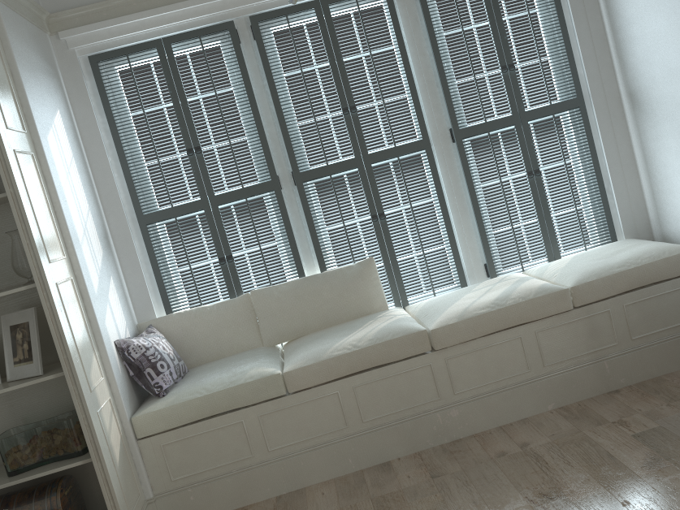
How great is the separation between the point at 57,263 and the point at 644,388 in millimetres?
2995

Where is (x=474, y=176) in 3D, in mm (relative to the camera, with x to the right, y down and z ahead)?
(832, -487, 4440)

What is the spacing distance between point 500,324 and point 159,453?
185 centimetres

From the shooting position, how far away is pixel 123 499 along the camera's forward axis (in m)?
3.32

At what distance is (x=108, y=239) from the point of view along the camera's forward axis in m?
4.21

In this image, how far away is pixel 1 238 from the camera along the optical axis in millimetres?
3470

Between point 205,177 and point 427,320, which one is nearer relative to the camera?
point 427,320

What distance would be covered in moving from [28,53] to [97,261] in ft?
3.62

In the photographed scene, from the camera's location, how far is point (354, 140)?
4.36 metres

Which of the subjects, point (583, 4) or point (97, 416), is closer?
point (97, 416)

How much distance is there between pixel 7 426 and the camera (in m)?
3.55

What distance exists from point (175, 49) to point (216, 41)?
0.80 feet

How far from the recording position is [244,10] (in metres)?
4.27

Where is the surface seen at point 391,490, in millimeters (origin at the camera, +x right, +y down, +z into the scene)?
(247, 1116, 3421)

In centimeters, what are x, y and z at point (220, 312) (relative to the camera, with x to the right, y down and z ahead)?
(-70, 34, 429)

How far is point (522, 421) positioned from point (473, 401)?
0.93 ft

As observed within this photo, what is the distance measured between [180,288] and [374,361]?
4.40 ft

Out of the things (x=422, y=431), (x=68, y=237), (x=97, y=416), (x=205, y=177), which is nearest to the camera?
(x=97, y=416)

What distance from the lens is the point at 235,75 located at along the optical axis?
168 inches

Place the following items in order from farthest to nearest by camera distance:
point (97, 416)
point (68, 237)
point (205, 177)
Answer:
point (205, 177)
point (68, 237)
point (97, 416)

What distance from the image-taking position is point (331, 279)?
433 cm

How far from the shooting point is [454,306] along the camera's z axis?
12.9ft

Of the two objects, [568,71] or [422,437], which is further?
[568,71]
